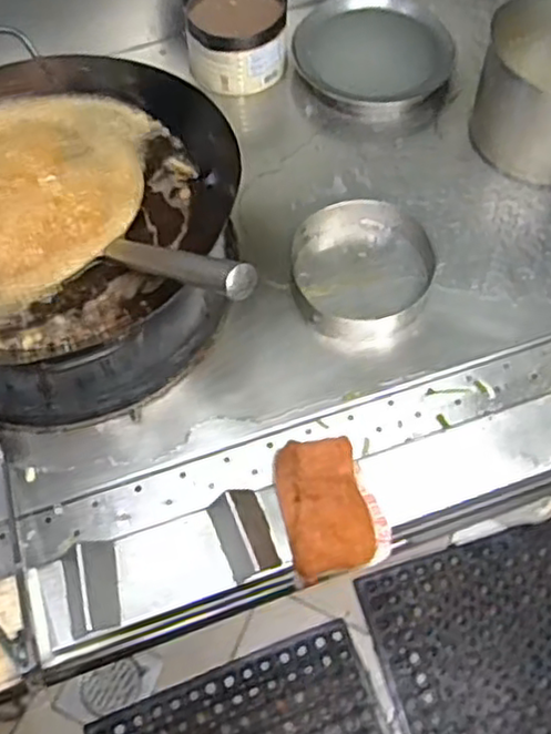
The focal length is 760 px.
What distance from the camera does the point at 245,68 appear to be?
112.5cm

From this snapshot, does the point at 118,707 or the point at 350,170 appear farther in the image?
the point at 118,707

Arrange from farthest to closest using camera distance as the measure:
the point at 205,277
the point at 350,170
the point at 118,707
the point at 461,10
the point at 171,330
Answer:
1. the point at 118,707
2. the point at 461,10
3. the point at 350,170
4. the point at 171,330
5. the point at 205,277

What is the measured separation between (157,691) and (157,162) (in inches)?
39.83

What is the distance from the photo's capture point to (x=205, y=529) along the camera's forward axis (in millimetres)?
810

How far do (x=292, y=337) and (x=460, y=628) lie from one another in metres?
0.829

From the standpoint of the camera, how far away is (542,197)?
3.429 feet

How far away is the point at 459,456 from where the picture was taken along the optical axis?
0.875 meters

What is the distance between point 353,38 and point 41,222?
60.5 cm

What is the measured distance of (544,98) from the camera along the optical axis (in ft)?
3.148

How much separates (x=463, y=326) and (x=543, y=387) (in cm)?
11.8

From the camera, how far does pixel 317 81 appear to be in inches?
44.80

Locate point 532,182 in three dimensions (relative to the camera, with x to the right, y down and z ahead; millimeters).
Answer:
(360, -261, 1051)

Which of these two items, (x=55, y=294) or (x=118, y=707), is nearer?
(x=55, y=294)

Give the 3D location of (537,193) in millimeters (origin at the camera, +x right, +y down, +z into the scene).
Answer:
(364, -244, 1047)

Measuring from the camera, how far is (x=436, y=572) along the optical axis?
1546 mm

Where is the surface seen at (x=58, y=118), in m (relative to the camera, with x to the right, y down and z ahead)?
(-0.280, -0.322, 0.945)

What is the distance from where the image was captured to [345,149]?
3.588 feet

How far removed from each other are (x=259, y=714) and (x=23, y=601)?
0.811m

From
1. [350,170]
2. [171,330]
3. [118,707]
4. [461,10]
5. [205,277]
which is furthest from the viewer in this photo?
[118,707]

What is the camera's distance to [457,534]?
61.46 inches

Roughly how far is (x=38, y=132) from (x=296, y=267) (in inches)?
14.69
